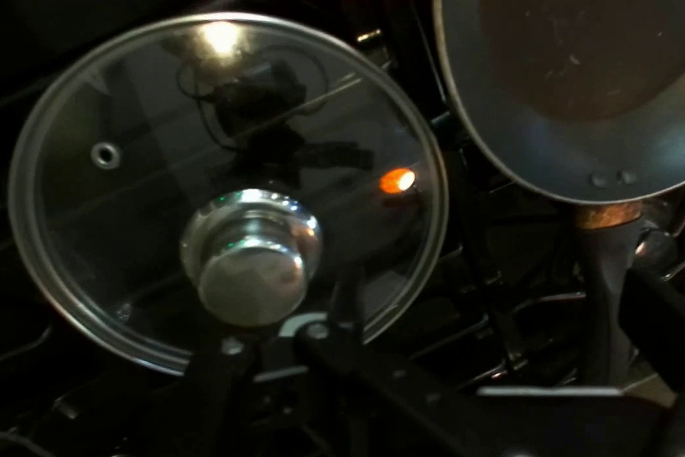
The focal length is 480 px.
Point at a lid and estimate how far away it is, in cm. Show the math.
Location: (228, 168)
Opposite edges: (12, 224), (437, 150)
Span in pixels = sqrt((437 - 12)**2 + (224 - 150)**2) = 431 px
True span ~ 18.6 cm
Depth = focal length * true span / span in pixels = 480 * 18.6 / 431 = 20.7 cm
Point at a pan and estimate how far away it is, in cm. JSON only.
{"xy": [613, 93], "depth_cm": 24.7}
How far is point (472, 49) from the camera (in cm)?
20.4
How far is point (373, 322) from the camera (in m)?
0.279
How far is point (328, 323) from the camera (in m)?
0.119
